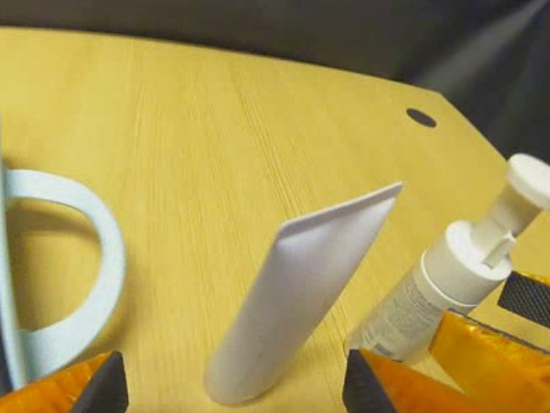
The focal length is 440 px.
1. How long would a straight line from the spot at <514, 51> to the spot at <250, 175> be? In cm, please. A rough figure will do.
75 cm
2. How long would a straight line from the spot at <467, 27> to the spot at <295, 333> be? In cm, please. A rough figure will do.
80 cm
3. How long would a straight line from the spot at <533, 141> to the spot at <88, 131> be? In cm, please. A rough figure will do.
91 cm
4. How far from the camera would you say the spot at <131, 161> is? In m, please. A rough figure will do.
0.37 m
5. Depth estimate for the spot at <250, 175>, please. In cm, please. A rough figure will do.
40 cm
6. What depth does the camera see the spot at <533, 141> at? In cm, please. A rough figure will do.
85 cm
